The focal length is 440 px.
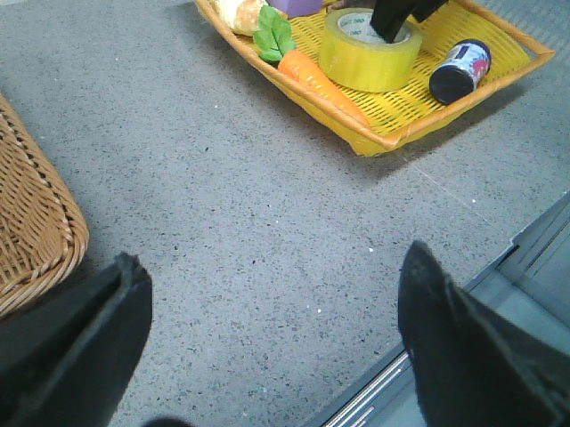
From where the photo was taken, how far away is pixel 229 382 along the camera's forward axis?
0.275m

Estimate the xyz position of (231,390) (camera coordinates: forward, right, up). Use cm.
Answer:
(27.3, -3.4, -12.2)

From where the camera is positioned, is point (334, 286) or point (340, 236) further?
point (340, 236)

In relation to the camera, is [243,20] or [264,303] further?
[243,20]

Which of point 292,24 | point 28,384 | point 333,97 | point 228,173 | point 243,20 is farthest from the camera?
point 292,24

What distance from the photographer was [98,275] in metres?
0.091

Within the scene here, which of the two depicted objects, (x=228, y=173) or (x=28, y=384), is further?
(x=228, y=173)

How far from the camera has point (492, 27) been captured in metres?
0.515

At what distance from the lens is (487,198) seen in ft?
1.321

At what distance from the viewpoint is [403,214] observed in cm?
38.2

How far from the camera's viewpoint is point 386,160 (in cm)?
42.7

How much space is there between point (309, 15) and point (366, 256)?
38.8 centimetres

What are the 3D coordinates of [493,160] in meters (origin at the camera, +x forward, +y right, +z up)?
(0.439, 0.208, 0.033)

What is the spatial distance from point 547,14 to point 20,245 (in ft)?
2.539

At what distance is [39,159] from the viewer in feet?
0.986

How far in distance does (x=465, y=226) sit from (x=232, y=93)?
0.275 metres

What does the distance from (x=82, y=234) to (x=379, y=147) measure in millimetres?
242

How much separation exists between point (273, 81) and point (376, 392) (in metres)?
0.281

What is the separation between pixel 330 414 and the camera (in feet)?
0.880

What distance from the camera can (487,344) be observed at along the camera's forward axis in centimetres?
7.5

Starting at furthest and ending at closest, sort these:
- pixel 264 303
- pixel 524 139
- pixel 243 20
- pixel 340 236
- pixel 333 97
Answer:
pixel 243 20 > pixel 524 139 > pixel 333 97 > pixel 340 236 > pixel 264 303

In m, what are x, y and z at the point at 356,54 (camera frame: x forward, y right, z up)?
(0.463, 0.075, 0.147)

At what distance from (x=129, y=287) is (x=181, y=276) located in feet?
0.792
